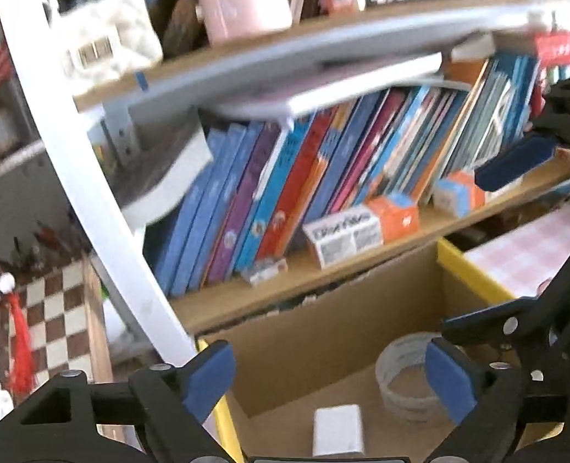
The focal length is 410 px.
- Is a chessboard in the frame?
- Yes
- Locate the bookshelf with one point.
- [330, 263]
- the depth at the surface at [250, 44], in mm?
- 370 millimetres
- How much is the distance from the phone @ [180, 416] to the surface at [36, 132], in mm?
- This image doesn't seem to have a phone in it.
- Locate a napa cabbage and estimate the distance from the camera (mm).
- No napa cabbage in view, so I can't say.
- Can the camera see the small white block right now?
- Yes
